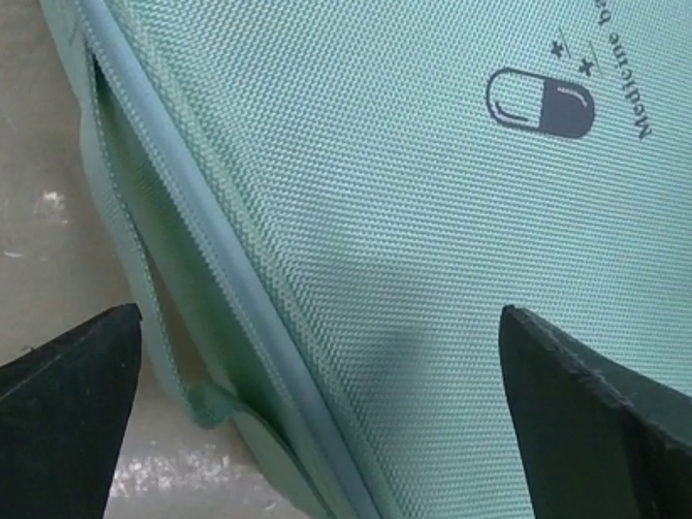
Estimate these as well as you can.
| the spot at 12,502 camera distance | 9.4 cm |
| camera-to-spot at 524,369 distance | 13.0 cm |
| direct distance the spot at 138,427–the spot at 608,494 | 17.6 cm |
